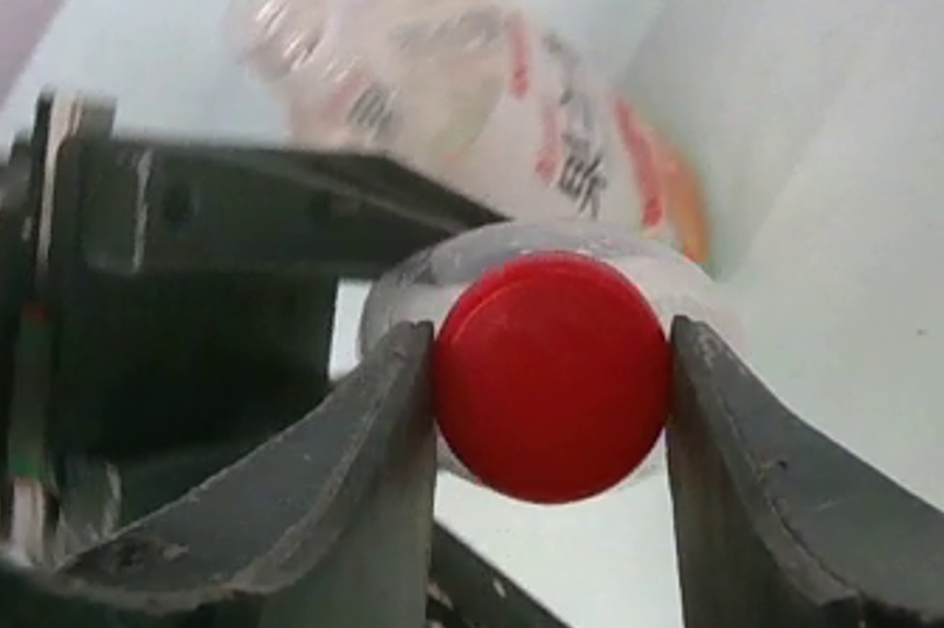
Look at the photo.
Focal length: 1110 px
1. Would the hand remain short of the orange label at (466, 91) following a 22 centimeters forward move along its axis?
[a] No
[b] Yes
[a]
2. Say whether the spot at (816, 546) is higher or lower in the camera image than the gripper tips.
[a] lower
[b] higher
[a]
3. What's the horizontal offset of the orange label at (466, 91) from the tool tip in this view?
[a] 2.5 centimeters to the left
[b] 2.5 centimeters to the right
[a]
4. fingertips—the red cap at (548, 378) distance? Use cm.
1.6 centimeters
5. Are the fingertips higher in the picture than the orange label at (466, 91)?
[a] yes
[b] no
[b]
